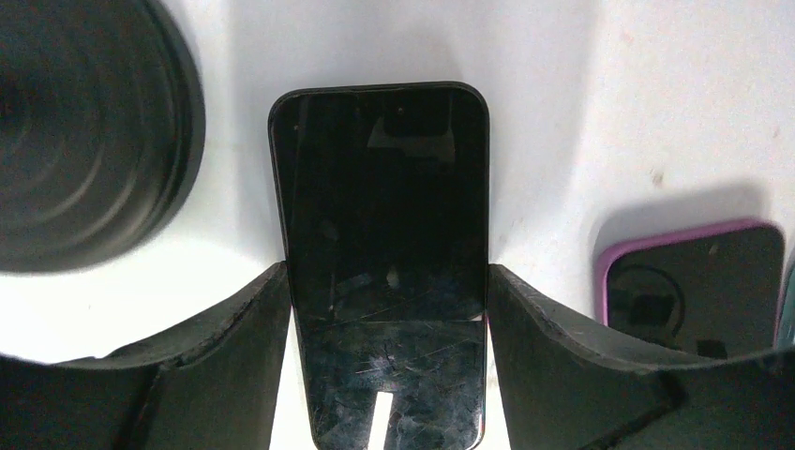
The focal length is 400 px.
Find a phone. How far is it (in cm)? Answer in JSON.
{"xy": [380, 206], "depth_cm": 13.8}
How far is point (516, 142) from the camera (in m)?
0.145
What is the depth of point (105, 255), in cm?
13.6
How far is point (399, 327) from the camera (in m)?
0.151
